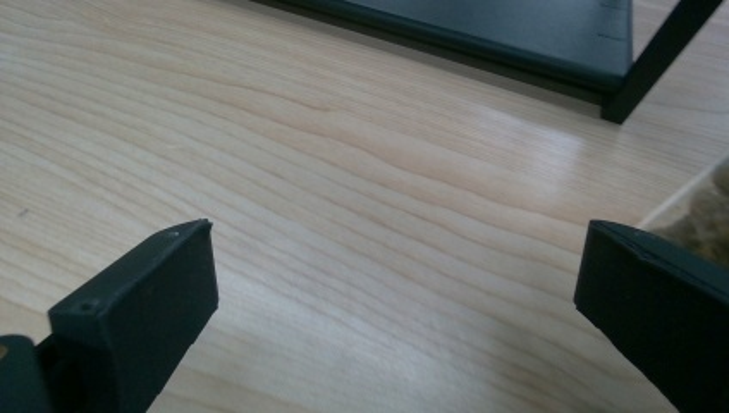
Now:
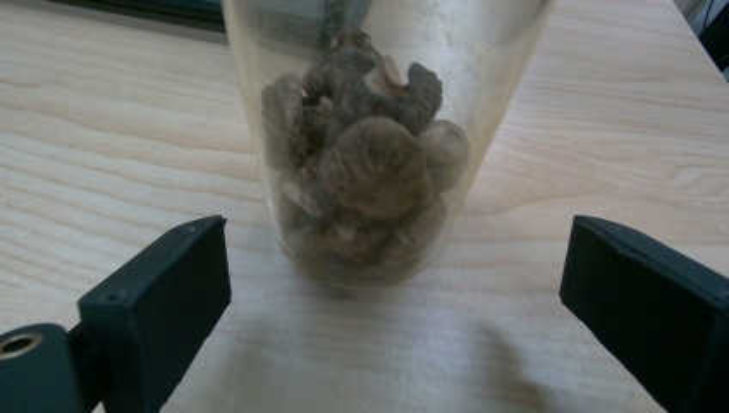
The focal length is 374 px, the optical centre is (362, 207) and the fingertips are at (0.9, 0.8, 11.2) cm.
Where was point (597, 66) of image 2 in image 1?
out of view
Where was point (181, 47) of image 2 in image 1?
[451, 82]
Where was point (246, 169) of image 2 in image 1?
[571, 240]
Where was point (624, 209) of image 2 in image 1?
out of view
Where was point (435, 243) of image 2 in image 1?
out of view
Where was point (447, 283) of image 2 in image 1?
out of view
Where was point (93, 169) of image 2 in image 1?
[416, 216]
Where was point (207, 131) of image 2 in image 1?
[514, 187]
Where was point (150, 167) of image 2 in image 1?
[472, 223]
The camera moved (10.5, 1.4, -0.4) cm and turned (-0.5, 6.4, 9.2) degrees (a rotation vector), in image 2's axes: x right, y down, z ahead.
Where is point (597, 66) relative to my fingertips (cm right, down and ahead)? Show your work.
Match in image 1: out of view, so can't triangulate
Depth ≈ 20.4 cm
Right of the camera = (x - centre x) · depth / focal length = (597 - 362) · 20.4 / 374 = 12.8 cm
Down from the camera = (y - centre y) · depth / focal length = (66 - 207) · 20.4 / 374 = -7.7 cm
Offset = (right, down, depth) - fingertips = (12.8, -7.7, 20.4) - (0.9, 0.8, 11.2) = (11.9, -8.5, 9.2) cm
Is that point where the fingertips would close? no
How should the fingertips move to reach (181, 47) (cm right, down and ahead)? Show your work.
Match in image 1: (451, 82)
Lens distortion: small
Corrected for the turn = (451, 82) rotated by (0.5, -6.4, -9.2) degrees = (387, 71)
Parallax in x = 387 - 181 = 206 px
Pixels from centre = 387 - 362 = 25 px
Depth = (focal length · move right - pixels from centre · move ahead) / parallax = (374 · 10.5 - 25 · (-0.4)) / 206 = (3927 - (-10)) / 206 = 3937 / 206 = 19.1 cm
Right of the camera = (x - centre x) · depth / focal length = (181 - 362) · 19.1 / 374 = -9.2 cm
Down from the camera = (y - centre y) · depth / focal length = (47 - 207) · 19.1 / 374 = -8.2 cm
Offset = (right, down, depth) - fingertips = (-9.2, -8.2, 19.1) - (0.9, 0.8, 11.2) = (-10.1, -9.0, 7.9) cm
Is that point where the fingertips would close? no
